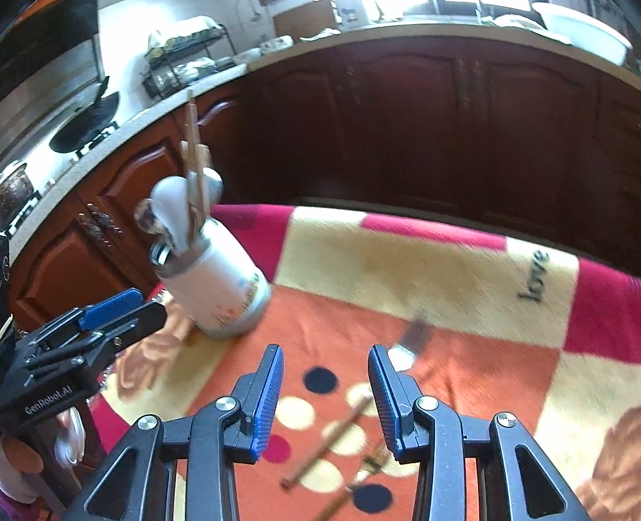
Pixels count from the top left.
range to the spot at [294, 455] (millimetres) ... 194
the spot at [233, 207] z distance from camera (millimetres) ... 418
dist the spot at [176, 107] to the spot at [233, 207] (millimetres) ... 602
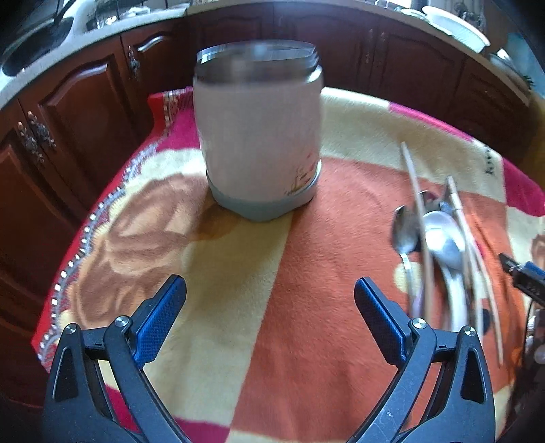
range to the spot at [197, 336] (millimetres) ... 126
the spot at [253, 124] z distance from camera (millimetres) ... 114
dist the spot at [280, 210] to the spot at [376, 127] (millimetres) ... 168
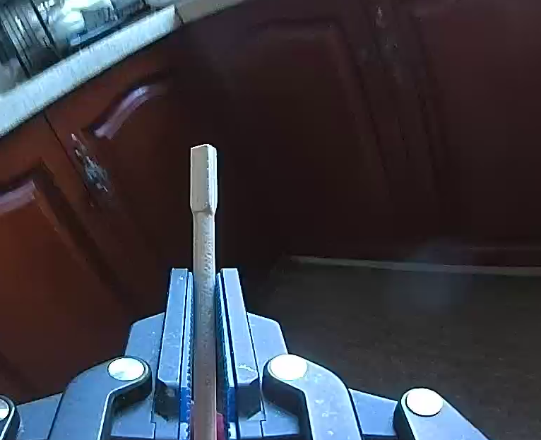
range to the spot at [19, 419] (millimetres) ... 66
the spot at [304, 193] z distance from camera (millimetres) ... 1042
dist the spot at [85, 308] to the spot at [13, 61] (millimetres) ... 801
